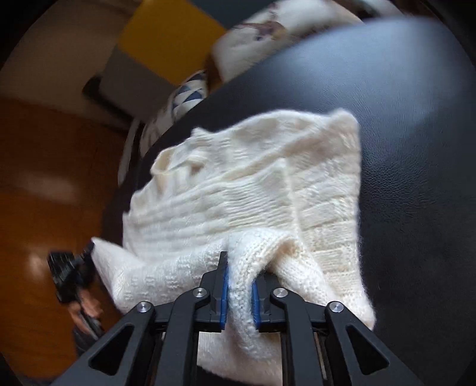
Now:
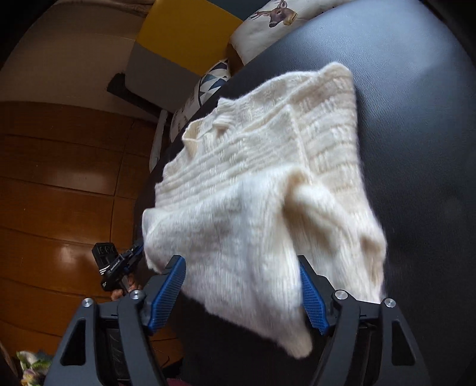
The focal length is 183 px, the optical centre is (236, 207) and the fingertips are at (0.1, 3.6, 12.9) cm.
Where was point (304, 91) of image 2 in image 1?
[302, 143]
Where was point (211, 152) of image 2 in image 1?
[185, 196]
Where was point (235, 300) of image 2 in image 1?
[219, 354]
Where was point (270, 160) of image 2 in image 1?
[256, 224]
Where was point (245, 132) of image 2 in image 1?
[226, 181]
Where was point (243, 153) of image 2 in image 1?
[223, 208]
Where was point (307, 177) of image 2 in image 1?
[297, 251]
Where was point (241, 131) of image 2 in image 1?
[220, 175]
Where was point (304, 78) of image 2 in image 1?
[301, 122]
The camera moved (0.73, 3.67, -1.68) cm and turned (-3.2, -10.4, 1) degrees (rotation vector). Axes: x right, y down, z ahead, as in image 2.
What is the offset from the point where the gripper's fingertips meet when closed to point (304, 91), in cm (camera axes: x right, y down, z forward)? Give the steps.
In image 1: (302, 143)
Lens distortion: too large to triangulate
Depth ≈ 14.0 cm
Right of the camera ≈ 6.4 cm
Down from the camera ≈ -11.1 cm
Offset = (right, down, depth) − fingertips = (6.4, -11.1, 14.0) − (0.1, 3.6, 12.9) = (6.3, -14.7, 1.1) cm
Would the fingertips close on that exact spot? no
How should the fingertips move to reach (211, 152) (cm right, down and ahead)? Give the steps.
In image 1: (185, 196)
Lens distortion: too large to triangulate
Depth ≈ 25.9 cm
Right of the camera ≈ -3.7 cm
Down from the camera ≈ -8.2 cm
Offset = (right, down, depth) − fingertips = (-3.7, -8.2, 25.9) − (0.1, 3.6, 12.9) = (-3.8, -11.8, 13.0) cm
Would the fingertips close on that exact spot? no
